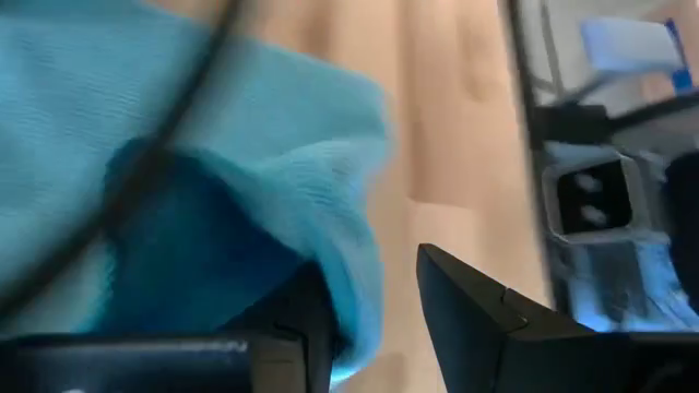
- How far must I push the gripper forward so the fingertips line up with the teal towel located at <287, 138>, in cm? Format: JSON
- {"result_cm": 5.1}
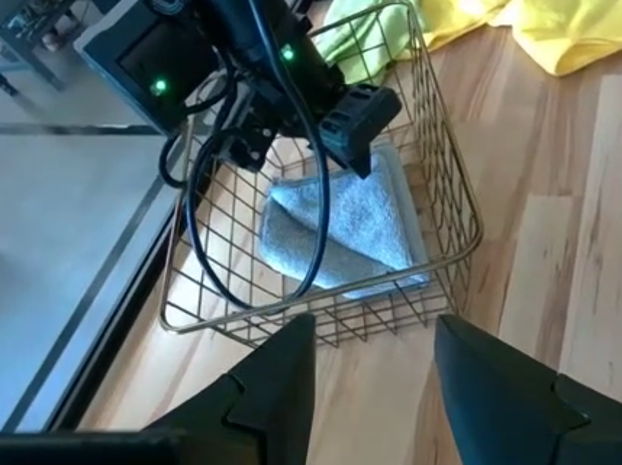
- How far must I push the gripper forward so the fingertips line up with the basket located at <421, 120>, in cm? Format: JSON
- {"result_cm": 42.8}
